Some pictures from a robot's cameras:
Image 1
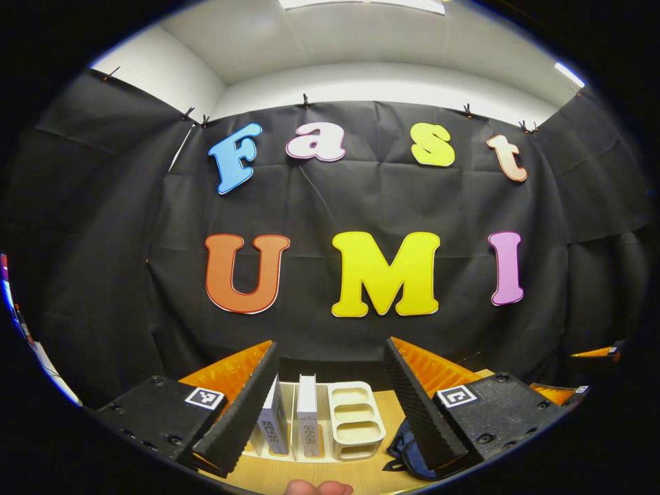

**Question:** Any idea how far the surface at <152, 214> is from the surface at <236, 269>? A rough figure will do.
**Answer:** 43 cm

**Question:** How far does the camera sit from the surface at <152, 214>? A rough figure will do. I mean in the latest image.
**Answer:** 60 cm

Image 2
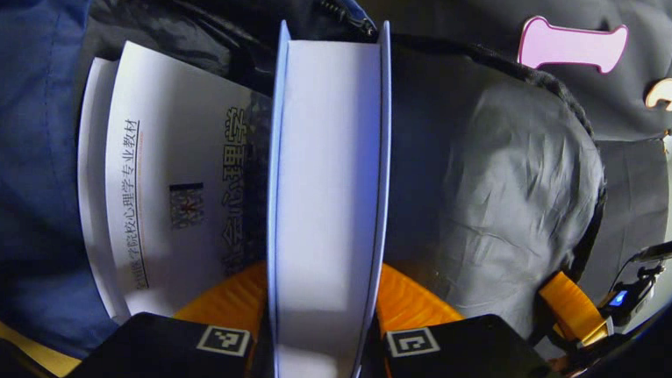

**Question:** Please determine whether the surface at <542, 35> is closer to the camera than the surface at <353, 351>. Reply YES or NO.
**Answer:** NO

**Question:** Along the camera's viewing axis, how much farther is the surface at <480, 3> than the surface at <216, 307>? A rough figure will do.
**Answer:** 22 cm

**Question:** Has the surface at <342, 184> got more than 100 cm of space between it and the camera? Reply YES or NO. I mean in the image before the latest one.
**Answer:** NO

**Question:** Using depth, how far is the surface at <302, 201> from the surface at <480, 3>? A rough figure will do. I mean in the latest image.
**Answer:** 48 cm

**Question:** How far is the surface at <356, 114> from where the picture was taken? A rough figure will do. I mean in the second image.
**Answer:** 9 cm

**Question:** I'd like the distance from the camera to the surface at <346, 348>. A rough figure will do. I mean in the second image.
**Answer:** 11 cm

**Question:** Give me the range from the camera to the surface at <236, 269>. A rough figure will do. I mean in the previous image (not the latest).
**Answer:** 64 cm

